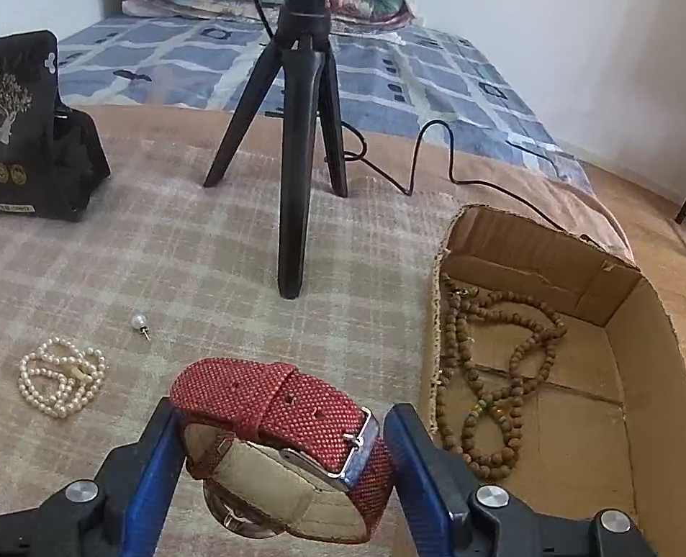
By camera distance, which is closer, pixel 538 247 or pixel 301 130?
pixel 301 130

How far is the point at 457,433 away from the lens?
22.4 cm

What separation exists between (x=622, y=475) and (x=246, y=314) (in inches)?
10.30

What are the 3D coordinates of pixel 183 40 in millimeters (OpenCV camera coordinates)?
(-285, -455, 711)

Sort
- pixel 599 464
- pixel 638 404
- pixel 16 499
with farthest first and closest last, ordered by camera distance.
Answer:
1. pixel 638 404
2. pixel 599 464
3. pixel 16 499

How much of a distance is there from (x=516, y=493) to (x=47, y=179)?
0.355 metres

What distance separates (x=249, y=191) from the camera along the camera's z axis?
1.164ft

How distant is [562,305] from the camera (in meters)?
0.313

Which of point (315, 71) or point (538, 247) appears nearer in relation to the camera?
point (315, 71)

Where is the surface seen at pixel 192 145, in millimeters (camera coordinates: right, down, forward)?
(-140, -129, 391)

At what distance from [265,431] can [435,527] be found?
40 mm

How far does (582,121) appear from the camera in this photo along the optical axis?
1495mm

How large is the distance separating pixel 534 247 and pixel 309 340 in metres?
0.172

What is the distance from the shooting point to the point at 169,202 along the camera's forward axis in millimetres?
323

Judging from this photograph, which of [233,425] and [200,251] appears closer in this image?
[233,425]

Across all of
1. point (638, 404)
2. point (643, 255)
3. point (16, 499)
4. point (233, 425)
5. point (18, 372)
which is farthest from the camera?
point (643, 255)

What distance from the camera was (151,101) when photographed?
18.70 inches

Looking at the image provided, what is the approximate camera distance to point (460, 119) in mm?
627

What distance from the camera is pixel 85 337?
0.220 m

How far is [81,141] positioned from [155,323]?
16.1 cm

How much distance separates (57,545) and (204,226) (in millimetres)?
278

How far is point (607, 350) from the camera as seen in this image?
0.964 feet

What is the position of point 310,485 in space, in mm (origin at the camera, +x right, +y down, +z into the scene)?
(-6, 44, 87)
